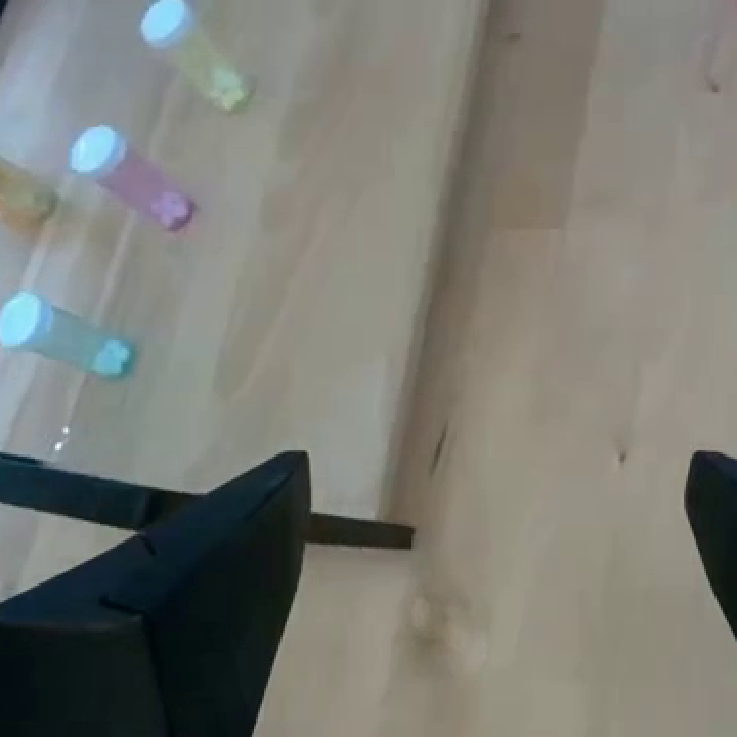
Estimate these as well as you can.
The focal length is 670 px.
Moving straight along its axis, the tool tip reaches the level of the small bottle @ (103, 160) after 9.1 in.
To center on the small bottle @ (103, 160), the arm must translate left.
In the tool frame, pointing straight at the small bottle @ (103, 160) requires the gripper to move up.
